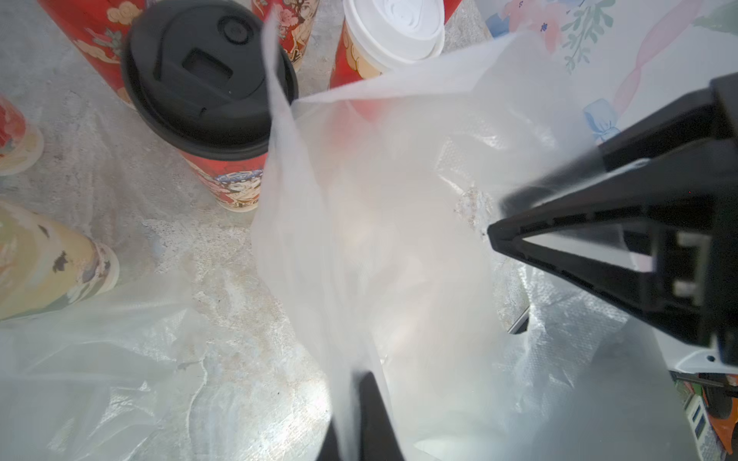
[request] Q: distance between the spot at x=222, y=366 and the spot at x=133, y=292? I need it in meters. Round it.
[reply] 0.11 m
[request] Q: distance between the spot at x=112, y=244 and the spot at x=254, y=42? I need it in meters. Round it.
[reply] 0.23 m
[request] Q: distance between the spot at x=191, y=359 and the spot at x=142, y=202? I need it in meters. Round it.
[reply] 0.16 m
